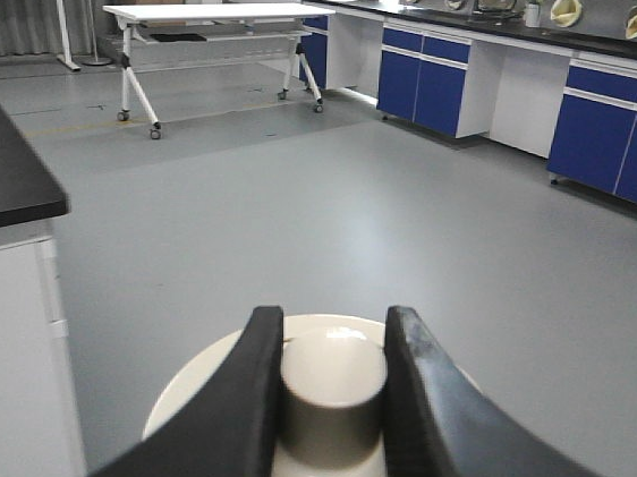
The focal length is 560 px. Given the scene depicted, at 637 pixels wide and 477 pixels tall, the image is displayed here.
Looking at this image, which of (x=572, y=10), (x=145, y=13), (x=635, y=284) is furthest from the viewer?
(x=145, y=13)

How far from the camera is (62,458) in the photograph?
42.39 inches

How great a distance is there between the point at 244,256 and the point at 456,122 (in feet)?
6.098

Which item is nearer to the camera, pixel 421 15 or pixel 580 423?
pixel 580 423

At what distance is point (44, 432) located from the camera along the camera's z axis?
1029 millimetres

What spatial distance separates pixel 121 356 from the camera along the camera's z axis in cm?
171.0

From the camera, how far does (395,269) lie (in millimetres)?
2213

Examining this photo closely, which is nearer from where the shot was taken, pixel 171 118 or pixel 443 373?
pixel 443 373

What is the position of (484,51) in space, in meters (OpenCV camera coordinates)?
(0.992, -1.121, 3.305)

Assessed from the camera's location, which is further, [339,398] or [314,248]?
[314,248]

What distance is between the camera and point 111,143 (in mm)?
3373

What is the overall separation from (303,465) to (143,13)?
3634 mm

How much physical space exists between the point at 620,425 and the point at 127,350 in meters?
1.408

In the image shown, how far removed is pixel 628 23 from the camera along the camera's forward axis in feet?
8.628

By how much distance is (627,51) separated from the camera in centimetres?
255.4

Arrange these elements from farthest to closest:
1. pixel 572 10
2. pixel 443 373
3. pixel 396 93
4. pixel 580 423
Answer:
pixel 396 93 > pixel 572 10 > pixel 580 423 > pixel 443 373

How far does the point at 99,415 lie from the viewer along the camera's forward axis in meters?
1.503

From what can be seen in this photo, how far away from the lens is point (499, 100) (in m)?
3.551

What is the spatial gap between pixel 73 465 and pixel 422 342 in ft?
3.850

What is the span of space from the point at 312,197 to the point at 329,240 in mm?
444

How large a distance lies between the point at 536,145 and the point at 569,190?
1.732ft

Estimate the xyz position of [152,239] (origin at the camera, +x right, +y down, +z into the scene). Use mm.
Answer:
(-686, 3, 2347)

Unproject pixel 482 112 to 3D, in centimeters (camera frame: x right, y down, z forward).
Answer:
(104.4, -80.5, 354.1)
